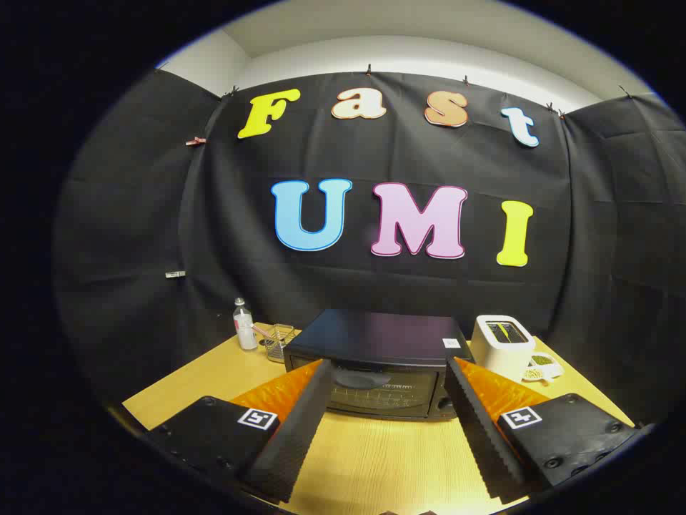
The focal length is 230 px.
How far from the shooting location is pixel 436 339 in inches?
14.78

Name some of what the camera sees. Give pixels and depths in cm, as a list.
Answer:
- toaster oven [371,361]: 32.4 cm
- white toaster [505,345]: 37.2 cm

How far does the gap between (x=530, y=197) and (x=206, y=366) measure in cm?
137.6

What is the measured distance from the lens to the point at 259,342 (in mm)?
689

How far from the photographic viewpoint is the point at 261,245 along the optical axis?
0.874 m

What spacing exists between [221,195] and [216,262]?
1.052 ft

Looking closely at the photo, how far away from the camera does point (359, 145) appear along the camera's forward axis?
2.643ft

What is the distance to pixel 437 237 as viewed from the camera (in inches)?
31.26

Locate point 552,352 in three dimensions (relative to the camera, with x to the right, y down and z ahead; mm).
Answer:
(673, 365, 476)

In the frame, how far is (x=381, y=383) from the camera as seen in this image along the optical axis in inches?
12.07

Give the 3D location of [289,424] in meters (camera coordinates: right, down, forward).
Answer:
(-0.026, 0.074, 0.068)

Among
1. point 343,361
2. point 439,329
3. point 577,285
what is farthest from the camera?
point 577,285

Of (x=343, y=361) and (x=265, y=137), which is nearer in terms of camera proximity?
(x=343, y=361)

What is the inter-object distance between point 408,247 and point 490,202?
1.300ft

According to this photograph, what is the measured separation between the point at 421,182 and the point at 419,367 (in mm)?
726

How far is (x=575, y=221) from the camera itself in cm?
66.7

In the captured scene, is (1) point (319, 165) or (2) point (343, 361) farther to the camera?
(1) point (319, 165)

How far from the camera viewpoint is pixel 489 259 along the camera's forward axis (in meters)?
0.769
